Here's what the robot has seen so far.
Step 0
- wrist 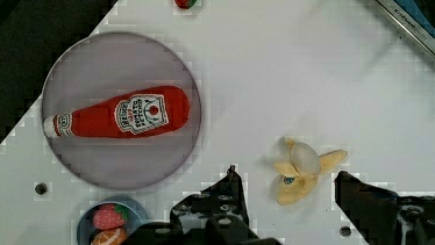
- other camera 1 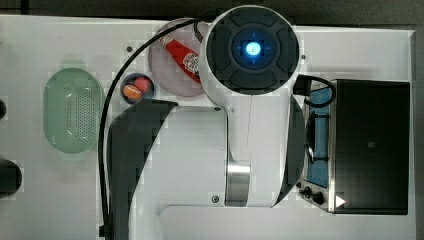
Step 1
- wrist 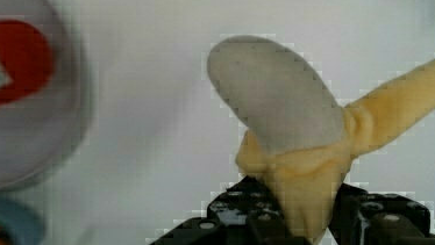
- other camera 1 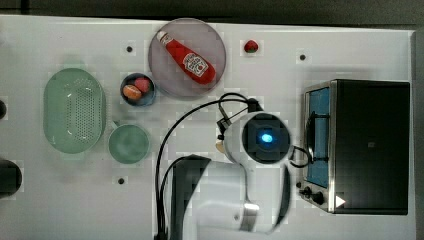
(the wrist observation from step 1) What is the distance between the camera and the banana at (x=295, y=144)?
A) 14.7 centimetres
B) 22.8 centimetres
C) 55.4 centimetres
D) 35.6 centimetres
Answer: A) 14.7 centimetres
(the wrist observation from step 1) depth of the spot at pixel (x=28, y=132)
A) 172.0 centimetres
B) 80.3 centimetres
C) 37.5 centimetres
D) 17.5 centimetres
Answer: C) 37.5 centimetres
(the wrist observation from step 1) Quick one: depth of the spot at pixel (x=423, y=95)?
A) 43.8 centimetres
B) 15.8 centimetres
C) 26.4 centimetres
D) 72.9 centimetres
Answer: B) 15.8 centimetres
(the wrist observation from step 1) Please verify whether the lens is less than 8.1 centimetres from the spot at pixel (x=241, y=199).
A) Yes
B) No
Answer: B) No
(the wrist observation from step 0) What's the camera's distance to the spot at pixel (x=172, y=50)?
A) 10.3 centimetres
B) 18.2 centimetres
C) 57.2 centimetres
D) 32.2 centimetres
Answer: C) 57.2 centimetres
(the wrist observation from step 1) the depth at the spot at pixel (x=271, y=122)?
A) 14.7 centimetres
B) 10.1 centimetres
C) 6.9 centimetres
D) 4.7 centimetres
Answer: A) 14.7 centimetres
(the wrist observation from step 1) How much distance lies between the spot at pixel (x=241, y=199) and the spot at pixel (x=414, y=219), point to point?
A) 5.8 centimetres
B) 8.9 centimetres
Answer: A) 5.8 centimetres
